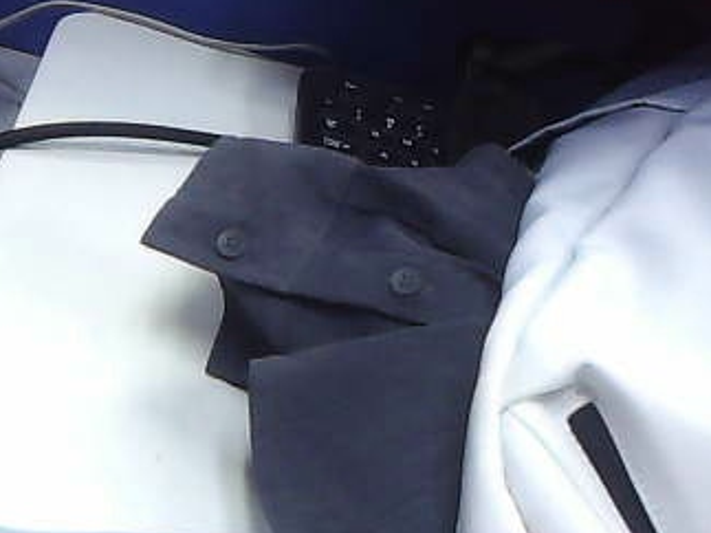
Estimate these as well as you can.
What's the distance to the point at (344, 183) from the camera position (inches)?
The camera is 14.6 inches from the point at (344, 183).
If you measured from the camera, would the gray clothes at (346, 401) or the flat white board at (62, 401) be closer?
the gray clothes
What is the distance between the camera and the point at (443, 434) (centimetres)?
It's roughly 30.7 centimetres from the lens.
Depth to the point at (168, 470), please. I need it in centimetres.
It's about 34.6 centimetres away.
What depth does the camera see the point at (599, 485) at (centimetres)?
That's 27.5 centimetres.
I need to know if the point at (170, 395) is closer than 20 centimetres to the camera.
No.
